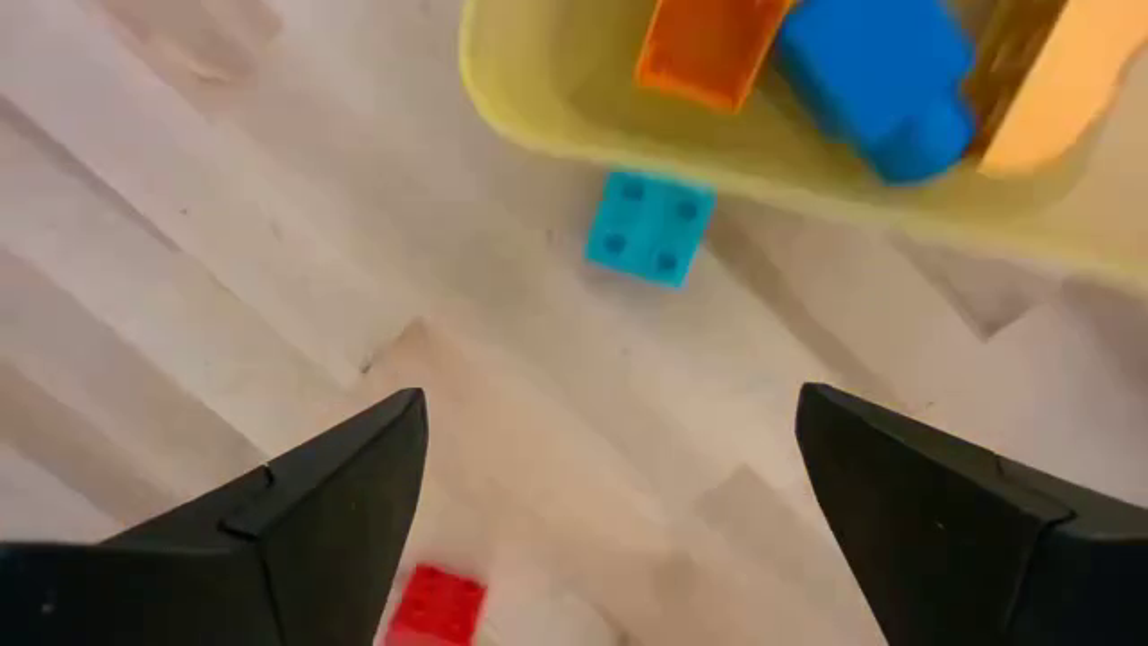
Suppose wrapping paper unrolled sideways across the frame reached the blue block near (655,212) first and the red block near (440,607) second. Which edge, right or left, did it start at?
Right.
With x counting up from the image's left edge, would assigning the blue block near (655,212)'s x to the red block near (440,607) by mistake give an x that is too large or too small?
Too large.
